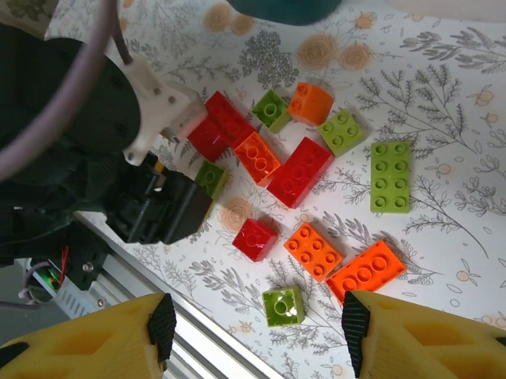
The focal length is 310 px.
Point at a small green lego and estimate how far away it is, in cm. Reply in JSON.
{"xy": [284, 306], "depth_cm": 28.5}
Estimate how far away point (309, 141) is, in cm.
29.1
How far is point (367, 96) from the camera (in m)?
0.298
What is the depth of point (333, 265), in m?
0.271
